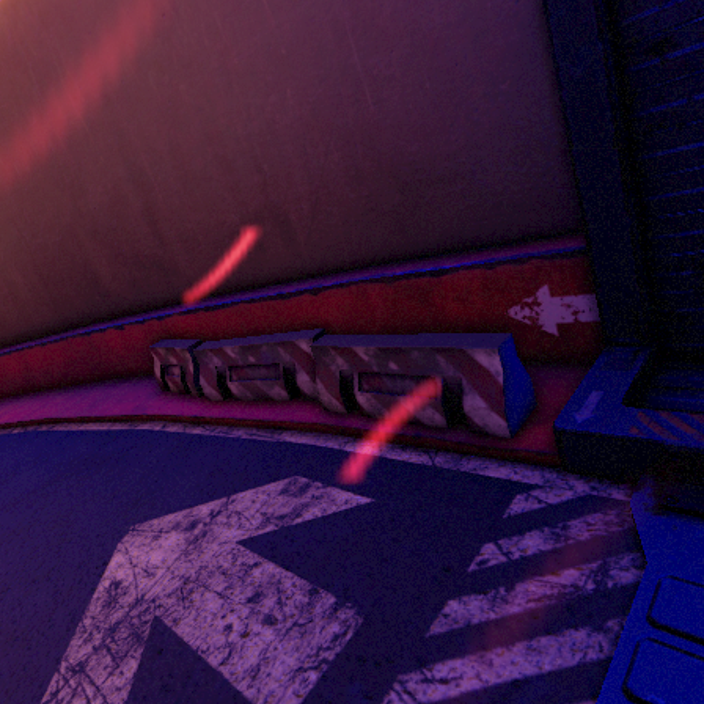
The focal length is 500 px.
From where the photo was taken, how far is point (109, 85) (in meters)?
8.26

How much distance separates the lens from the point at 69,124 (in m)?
9.03

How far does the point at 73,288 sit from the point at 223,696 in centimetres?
1049

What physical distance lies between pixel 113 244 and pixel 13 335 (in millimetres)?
5421

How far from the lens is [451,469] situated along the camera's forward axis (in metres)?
4.98

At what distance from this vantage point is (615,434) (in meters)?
4.08

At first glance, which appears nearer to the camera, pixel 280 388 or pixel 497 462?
pixel 497 462

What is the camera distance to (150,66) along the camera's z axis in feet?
25.2

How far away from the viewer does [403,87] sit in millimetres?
5961

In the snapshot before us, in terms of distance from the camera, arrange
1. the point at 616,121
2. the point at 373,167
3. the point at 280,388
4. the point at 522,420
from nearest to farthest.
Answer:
the point at 616,121 < the point at 522,420 < the point at 373,167 < the point at 280,388

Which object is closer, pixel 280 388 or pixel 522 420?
pixel 522 420

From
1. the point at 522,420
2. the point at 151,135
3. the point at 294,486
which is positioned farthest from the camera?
the point at 151,135

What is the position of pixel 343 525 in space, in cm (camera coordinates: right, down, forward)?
(-11, 158, 467)

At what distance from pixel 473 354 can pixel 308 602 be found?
2590mm

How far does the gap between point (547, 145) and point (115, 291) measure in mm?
9071

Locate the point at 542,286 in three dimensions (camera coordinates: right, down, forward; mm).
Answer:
(1992, -709, 5619)

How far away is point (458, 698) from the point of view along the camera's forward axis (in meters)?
3.06

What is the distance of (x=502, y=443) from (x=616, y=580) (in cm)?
155

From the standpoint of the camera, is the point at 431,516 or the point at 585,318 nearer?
the point at 431,516

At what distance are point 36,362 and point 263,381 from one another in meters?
8.32

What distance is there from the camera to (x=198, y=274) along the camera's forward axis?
31.0ft

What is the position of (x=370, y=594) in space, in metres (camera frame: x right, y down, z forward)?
(0.11, 1.82, 3.89)

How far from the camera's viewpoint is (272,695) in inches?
132
